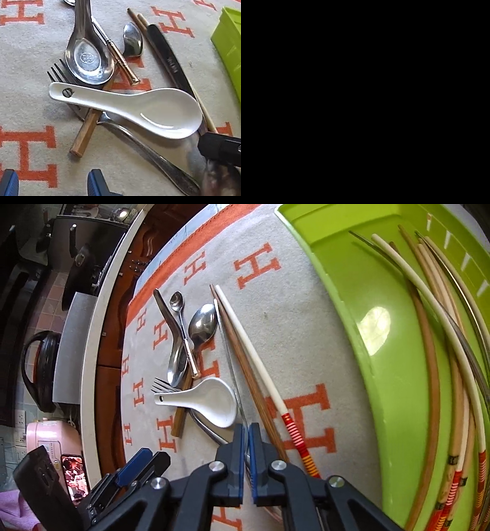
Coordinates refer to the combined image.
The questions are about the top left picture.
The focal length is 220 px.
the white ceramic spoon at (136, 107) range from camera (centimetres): 18
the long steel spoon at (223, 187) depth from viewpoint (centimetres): 15
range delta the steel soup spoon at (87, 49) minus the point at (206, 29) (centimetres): -8
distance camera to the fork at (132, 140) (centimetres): 17
